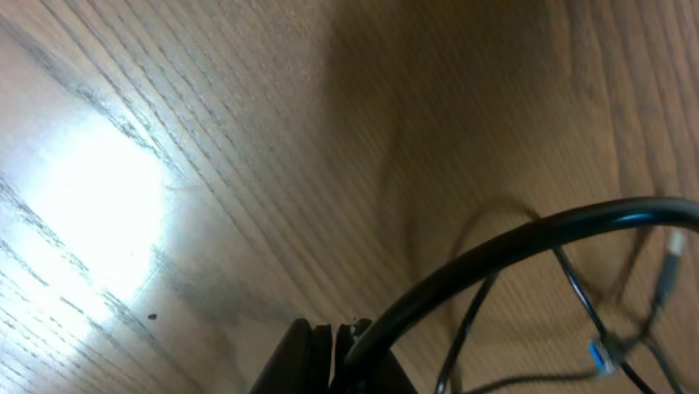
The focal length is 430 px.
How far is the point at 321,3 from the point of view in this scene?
0.598 ft

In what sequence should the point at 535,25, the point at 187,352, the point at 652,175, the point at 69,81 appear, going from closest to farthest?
1. the point at 69,81
2. the point at 535,25
3. the point at 187,352
4. the point at 652,175

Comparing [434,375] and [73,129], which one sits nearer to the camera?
[73,129]

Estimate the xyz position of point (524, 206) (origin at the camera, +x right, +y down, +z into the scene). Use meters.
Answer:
(0.098, 0.005, 0.240)

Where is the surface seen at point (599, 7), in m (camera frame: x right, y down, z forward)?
(0.122, -0.093, 0.210)

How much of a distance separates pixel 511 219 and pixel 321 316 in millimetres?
120

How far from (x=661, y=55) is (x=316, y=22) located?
184mm

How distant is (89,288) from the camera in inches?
8.01

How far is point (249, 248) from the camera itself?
0.702 ft

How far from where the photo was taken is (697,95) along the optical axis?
0.785 ft

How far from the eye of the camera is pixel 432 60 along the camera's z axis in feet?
0.660

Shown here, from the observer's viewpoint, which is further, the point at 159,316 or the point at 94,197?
the point at 159,316

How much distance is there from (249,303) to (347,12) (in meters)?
0.153

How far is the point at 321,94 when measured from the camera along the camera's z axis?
0.196m

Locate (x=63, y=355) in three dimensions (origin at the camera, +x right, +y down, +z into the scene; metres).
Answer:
(-0.148, 0.082, 0.212)

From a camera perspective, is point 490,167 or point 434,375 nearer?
point 490,167

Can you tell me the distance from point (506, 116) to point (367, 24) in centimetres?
8.6

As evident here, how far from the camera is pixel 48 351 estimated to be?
21.0 cm

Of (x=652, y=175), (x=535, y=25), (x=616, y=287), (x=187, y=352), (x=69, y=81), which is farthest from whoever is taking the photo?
(x=616, y=287)

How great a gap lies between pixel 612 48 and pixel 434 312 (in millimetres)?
170

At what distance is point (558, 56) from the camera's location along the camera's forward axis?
214 mm

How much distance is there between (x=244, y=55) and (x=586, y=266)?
233 mm

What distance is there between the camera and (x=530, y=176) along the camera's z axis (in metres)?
0.234
